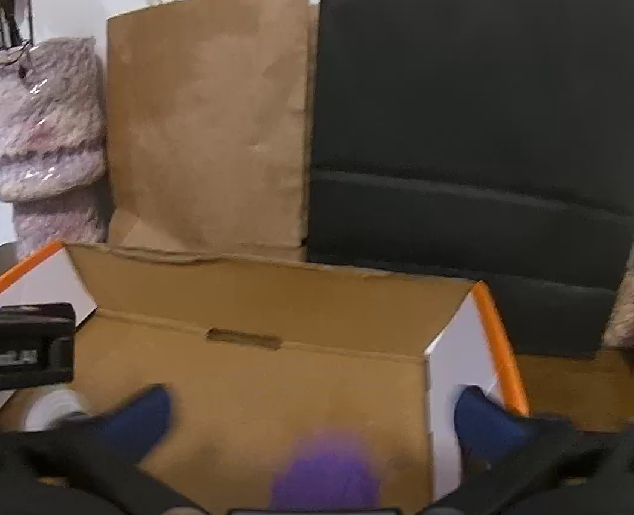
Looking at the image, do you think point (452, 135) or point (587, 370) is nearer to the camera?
point (452, 135)

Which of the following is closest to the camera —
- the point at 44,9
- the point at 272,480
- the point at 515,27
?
the point at 272,480

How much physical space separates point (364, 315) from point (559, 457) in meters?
0.240

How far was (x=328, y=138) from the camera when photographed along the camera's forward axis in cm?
29.8

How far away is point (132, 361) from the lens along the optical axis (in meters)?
0.300

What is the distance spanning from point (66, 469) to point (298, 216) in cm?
31.0

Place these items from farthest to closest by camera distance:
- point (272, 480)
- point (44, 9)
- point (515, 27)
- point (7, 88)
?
point (44, 9) > point (7, 88) > point (515, 27) > point (272, 480)

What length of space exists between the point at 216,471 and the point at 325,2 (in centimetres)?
29.8

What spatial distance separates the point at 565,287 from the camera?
0.304 m

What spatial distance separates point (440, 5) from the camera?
0.250 metres

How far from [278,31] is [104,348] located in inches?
11.19

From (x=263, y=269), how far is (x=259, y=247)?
71mm

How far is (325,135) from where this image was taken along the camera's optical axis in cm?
29.7

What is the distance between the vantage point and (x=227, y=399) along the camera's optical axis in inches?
10.83

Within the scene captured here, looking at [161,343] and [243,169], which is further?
[243,169]

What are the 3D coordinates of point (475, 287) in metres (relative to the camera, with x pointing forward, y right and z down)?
(0.283, 0.105, 0.019)

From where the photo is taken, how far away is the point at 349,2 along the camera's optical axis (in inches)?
10.22

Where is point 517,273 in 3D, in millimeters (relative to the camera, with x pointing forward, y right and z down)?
(309, 150, 11)

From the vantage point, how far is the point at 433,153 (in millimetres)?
289

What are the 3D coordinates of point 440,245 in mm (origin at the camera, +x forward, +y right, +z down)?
(313, 89, -9)

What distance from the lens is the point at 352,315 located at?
30.9 centimetres

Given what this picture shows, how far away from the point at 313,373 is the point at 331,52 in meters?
0.219

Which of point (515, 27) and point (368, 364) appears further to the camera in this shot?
point (368, 364)
